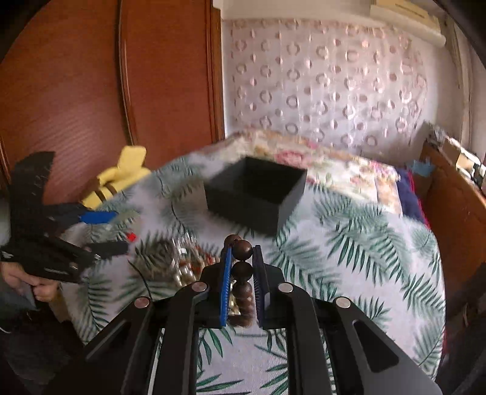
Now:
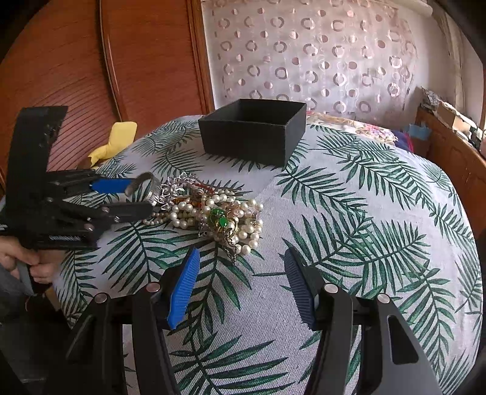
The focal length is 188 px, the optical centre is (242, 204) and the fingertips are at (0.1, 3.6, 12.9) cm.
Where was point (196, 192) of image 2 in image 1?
[197, 260]
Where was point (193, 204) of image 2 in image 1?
[193, 269]
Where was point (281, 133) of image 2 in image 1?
[275, 212]
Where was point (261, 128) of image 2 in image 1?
[258, 204]
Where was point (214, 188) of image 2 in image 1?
[212, 255]
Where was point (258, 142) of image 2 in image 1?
[254, 215]
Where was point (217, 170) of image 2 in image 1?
[216, 233]
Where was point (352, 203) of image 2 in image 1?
[326, 280]
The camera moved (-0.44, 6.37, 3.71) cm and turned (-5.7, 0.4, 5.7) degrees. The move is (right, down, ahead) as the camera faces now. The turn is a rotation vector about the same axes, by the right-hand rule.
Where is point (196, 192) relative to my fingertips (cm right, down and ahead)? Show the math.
In image 1: (197, 260)
Lens distortion: small
Without the rotation = (197, 260) rotated by (5.7, -0.4, -5.7) degrees = (201, 244)
Parallax in y = 244 − 192 = 52 px
Pixels from centre = 244 − 204 = 40 px
Depth = (focal length × move down − pixels from centre × move ahead) / parallax = (188 × 6.37 − 40 × 3.71) / 52 = (1197.56 − 148.4) / 52 = 1049.16 / 52 = 20.2 cm
Right of the camera ≈ -5.1 cm
Down from the camera ≈ -1.3 cm
Offset = (right, down, depth) − fingertips = (-5.1, -1.3, 20.2) − (0.1, 3.6, 12.9) = (-5.2, -4.9, 7.3) cm
Is that point where the fingertips would close? no
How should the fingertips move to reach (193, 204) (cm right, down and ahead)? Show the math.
In image 1: (193, 269)
Lens distortion: too large to triangulate
Estimated depth ≈ 18.1 cm
Right of the camera = (x − centre x) × depth / focal length = (193 − 242) × 18.1 / 188 = -4.7 cm
Down from the camera = (y − centre y) × depth / focal length = (204 − 204) × 18.1 / 188 = 0.0 cm
Offset = (right, down, depth) − fingertips = (-4.7, 0.0, 18.1) − (0.1, 3.6, 12.9) = (-4.8, -3.6, 5.2) cm
Is that point where the fingertips would close? no
